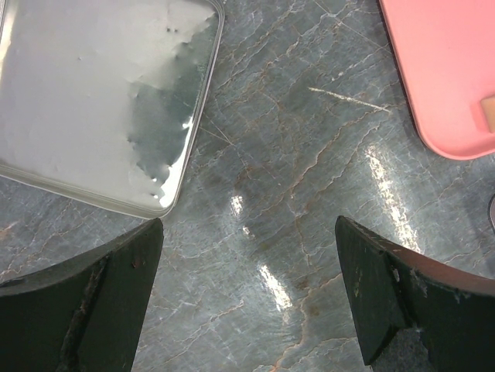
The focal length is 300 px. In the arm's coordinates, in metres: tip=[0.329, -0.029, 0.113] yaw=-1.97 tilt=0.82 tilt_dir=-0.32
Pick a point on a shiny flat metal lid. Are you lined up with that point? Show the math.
Shiny flat metal lid: at (93, 101)
Where the gripper would land if lowered vertically: (260, 202)
Error right in the picture ≈ -0.137 m
Error up in the picture ≈ 0.083 m
Picture right, in the arm's axes = (cos(yaw), sin(yaw)) = (cos(-1.97), sin(-1.97)) = (-0.389, -0.921)
Picture up, in the arm's axes = (-sin(yaw), cos(yaw)) = (0.921, -0.389)
Move = error right × picture right + error up × picture up = -0.137 × (-0.389, -0.921) + 0.083 × (0.921, -0.389) = (0.130, 0.094) m
Target = tip + move = (0.329, -0.029) + (0.130, 0.094) = (0.459, 0.065) m
Distance to move = √(0.130² + 0.094²) = 0.160 m
Lined up (within 0.02 m)? 0.160 ≥ 0.02, so no
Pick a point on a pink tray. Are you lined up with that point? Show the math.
Pink tray: at (441, 77)
Where the gripper would land if lowered vertically: (260, 202)
Error right in the picture ≈ 0.139 m
Error up in the picture ≈ 0.097 m
Picture right, in the arm's axes = (cos(yaw), sin(yaw)) = (cos(-1.97), sin(-1.97)) = (-0.389, -0.921)
Picture up, in the arm's axes = (-sin(yaw), cos(yaw)) = (0.921, -0.389)
Move = error right × picture right + error up × picture up = 0.139 × (-0.389, -0.921) + 0.097 × (0.921, -0.389) = (0.035, -0.166) m
Target = tip + move = (0.329, -0.029) + (0.035, -0.166) = (0.364, -0.195) m
Distance to move = √(0.035² + (-0.166)²) = 0.170 m
Lined up (within 0.02 m)? 0.170 ≥ 0.02, so no
